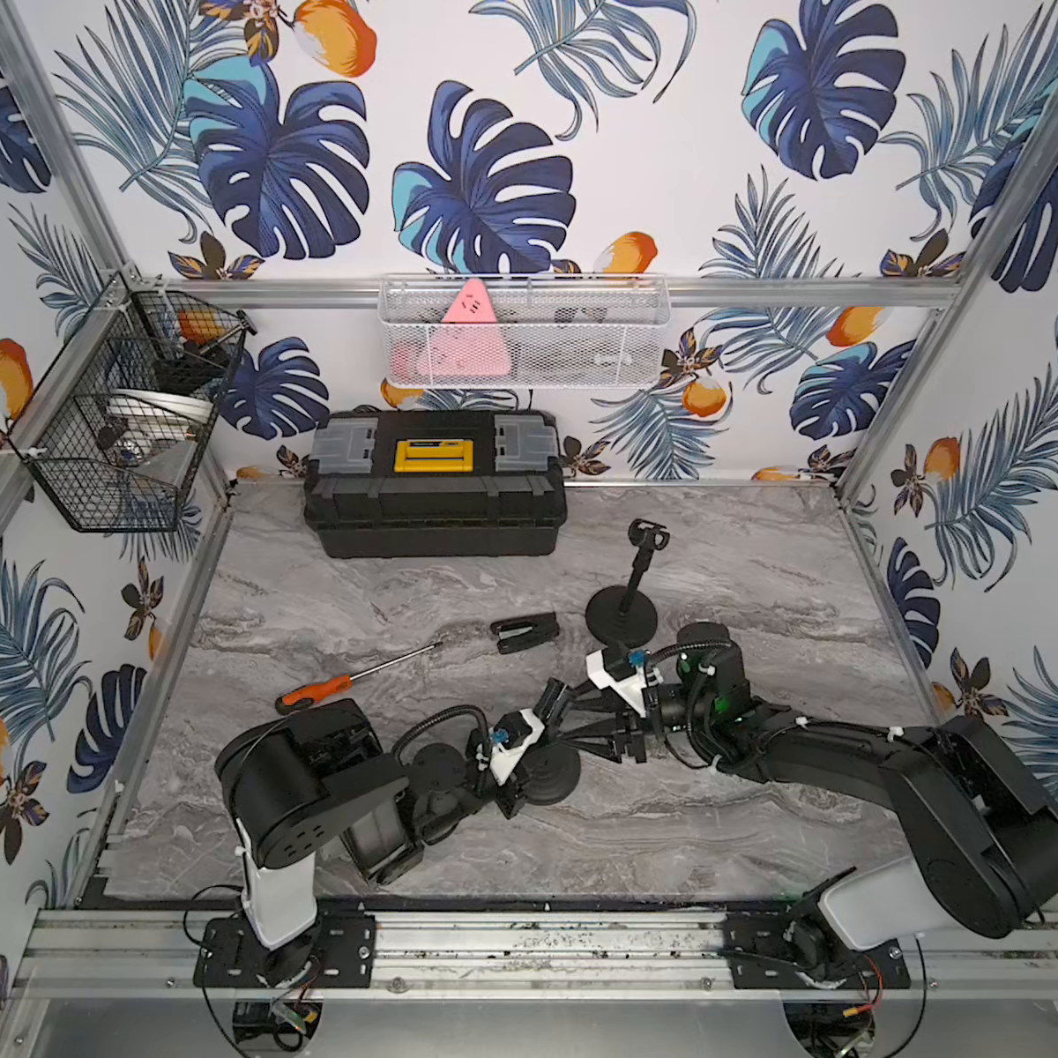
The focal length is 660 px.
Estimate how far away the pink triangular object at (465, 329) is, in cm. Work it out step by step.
Endpoints: (465, 283), (465, 375)
True span: about 12.2 cm
Span in the image = 375 - 283 = 92 px
Depth = focal length * true span / span in the image = 660 * 12.2 / 92 = 87.5 cm
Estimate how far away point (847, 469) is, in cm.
122.4
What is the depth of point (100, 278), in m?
0.907
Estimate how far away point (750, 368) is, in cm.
107.6
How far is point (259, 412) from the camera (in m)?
1.154
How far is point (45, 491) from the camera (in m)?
0.749
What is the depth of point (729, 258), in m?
0.930
